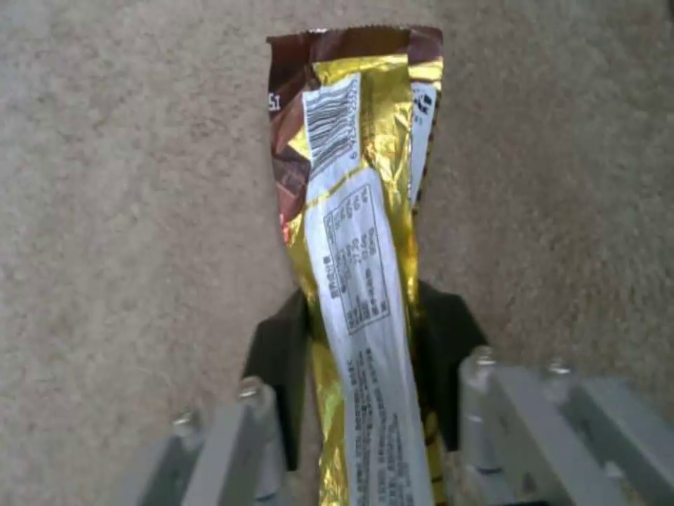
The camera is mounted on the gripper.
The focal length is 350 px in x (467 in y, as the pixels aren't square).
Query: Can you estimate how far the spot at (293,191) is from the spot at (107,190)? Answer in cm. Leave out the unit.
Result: 7.1
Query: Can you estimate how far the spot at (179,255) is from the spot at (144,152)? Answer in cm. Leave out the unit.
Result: 3.5
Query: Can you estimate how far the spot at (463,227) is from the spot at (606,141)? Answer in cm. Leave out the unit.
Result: 7.2
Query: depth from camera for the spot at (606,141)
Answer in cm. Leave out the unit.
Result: 14.4
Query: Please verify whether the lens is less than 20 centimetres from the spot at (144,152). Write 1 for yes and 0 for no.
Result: 1
